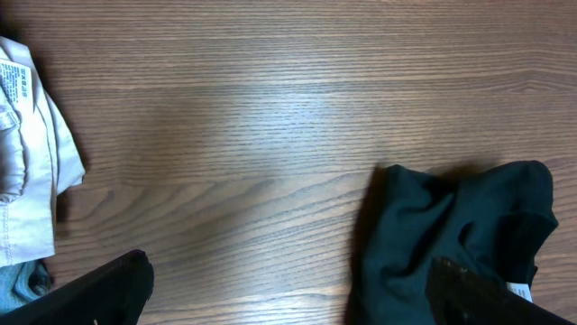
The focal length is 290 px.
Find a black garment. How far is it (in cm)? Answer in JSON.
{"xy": [478, 220], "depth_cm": 28.4}
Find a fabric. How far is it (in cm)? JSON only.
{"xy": [24, 278], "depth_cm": 23.3}
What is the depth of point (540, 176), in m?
0.274
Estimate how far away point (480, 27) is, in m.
0.314
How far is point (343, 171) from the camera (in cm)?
30.2
